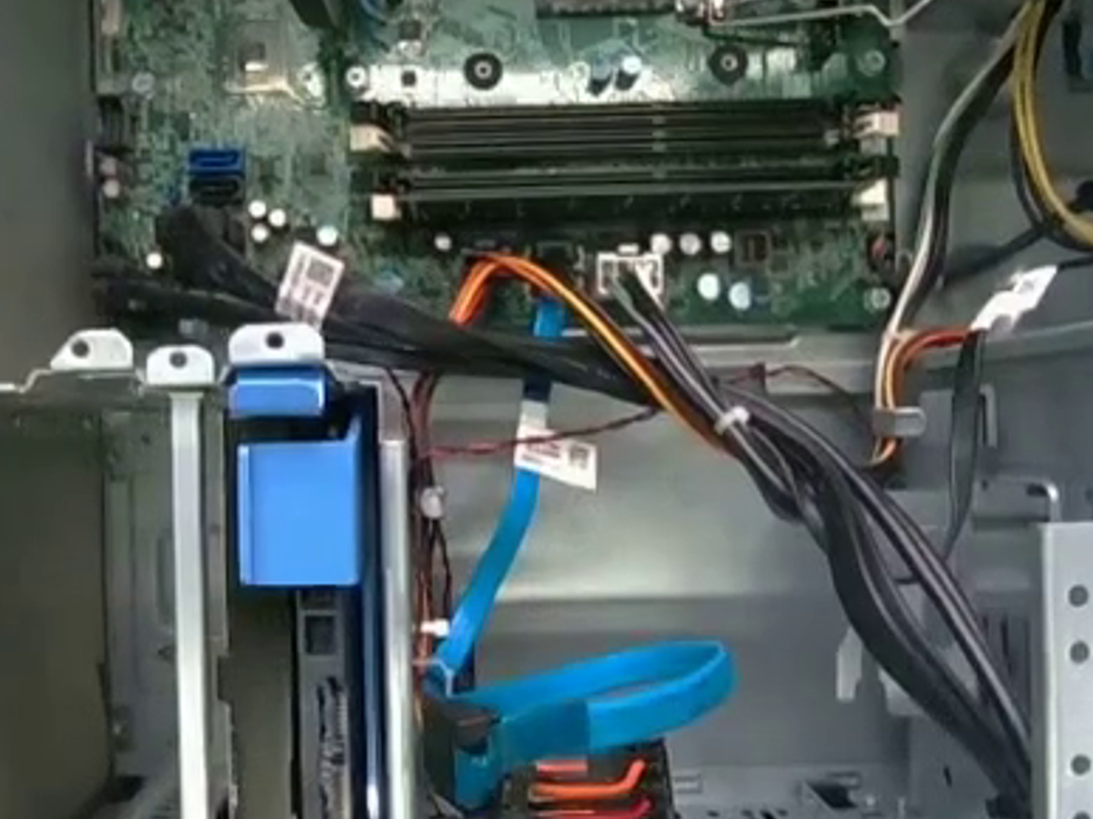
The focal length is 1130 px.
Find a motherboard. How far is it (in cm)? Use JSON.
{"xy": [442, 4], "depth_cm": 34.4}
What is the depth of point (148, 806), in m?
0.32
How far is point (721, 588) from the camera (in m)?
0.36
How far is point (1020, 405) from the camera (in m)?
0.26
